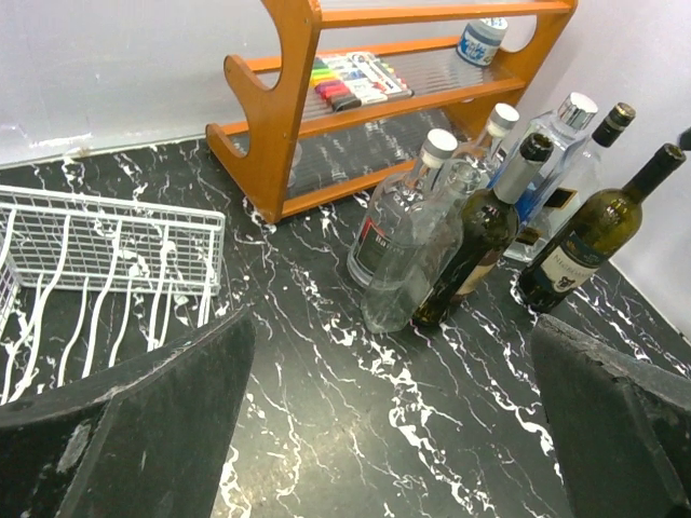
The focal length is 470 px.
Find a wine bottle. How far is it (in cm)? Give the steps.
Pixel: (489, 216)
Opposite edges: (460, 220), (508, 242)
Apparent span = sqrt((508 - 460)^2 + (242 - 220)^2) = 53 px
Actual span: about 5.7 cm
Distance = focal length * actual span / apparent span = 470 * 5.7 / 53 = 50.5 cm
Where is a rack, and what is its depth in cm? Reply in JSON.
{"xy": [454, 86], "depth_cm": 73.5}
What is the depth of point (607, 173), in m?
0.851
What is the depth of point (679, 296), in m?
0.826
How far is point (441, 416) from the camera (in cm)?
55.6
